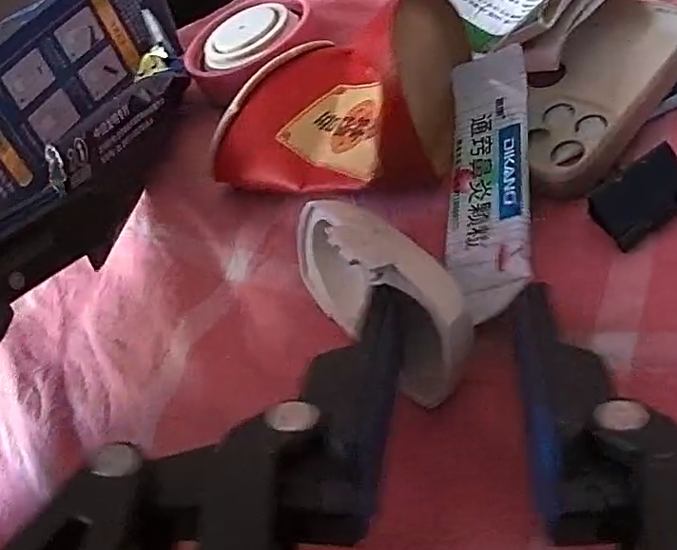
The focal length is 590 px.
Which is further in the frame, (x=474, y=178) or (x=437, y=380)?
(x=474, y=178)

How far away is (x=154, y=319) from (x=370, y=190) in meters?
0.077

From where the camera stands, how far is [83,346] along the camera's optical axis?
0.605 ft

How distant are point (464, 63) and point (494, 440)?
104 mm

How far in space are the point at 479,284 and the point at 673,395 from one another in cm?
4.8

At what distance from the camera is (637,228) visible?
117 millimetres

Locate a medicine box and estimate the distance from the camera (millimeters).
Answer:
(488, 173), 138 millimeters

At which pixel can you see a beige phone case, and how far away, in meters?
(607,97), 0.139 meters

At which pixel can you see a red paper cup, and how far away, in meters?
(321, 130), 0.169 meters

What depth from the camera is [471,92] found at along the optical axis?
0.493ft

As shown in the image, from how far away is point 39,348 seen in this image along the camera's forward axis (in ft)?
0.647

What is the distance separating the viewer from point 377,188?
15.9 centimetres

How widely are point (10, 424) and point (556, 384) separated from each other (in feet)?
0.602

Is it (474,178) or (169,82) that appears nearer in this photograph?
(474,178)

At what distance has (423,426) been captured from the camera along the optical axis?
0.117m

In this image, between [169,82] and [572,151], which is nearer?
[572,151]

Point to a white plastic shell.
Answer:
(417, 282)

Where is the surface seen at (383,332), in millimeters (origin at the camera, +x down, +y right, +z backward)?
(10, 8, -105)

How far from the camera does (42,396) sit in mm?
180

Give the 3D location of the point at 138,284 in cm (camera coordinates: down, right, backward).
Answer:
(0.5, -6.6, -18.6)

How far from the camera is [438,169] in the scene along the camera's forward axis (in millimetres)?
143
